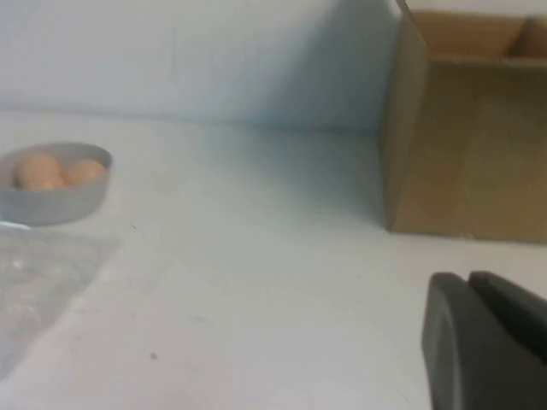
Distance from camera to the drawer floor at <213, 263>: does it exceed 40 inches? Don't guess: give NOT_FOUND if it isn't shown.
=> NOT_FOUND
